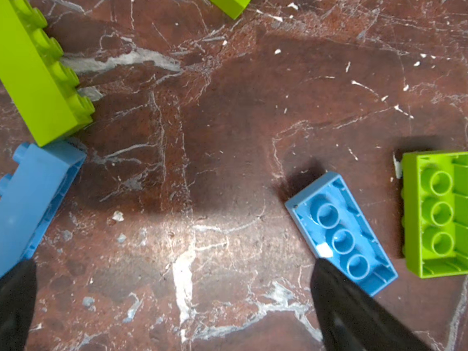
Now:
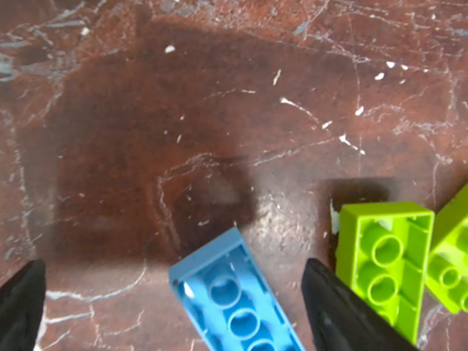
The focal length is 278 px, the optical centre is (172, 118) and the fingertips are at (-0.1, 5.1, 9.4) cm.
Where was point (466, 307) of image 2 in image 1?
out of view
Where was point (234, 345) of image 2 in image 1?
[337, 258]
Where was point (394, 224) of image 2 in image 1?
[443, 163]
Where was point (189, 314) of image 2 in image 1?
[303, 233]
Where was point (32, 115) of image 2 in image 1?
[191, 98]
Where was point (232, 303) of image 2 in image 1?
[334, 224]
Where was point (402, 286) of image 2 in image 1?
[456, 215]
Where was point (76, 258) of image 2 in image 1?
[217, 199]
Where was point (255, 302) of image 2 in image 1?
[349, 226]
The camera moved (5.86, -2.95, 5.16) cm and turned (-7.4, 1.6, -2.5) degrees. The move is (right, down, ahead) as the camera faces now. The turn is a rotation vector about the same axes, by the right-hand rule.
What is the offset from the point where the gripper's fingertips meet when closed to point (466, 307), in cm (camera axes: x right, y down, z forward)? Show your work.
In image 1: out of view, so can't triangulate
Depth by eye ~ 11.7 cm
Right of the camera ~ 12.4 cm
Down from the camera ~ 7.5 cm
From the fingertips = (right, down, depth) - fingertips = (12.4, 7.5, 11.7) - (-0.1, 5.1, 9.4) = (12.5, 2.4, 2.3) cm
Between the fingers? no
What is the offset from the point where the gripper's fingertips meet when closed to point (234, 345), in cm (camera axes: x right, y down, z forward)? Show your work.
In image 1: (337, 258)
Lens distortion: small
With the camera's turn undone = (337, 258) rotated by (7.4, -1.6, 2.5) degrees = (313, 220)
Disparity in y = 220 - 345 = -125 px
Pixels from centre = 220 - 118 = 102 px
Depth = (focal length * move down - pixels from centre * move ahead) / disparity = (278 * (-2.95) - 102 * 5.16) / (-125) = (-820.1 - 526.32) / (-125) = -1346.42 / (-125) = 10.8 cm
Right of the camera ~ 2.4 cm
Down from the camera ~ 8.3 cm
From the fingertips = (right, down, depth) - fingertips = (2.4, 8.3, 10.8) - (-0.1, 5.1, 9.4) = (2.5, 3.2, 1.4) cm
Between the fingers? no
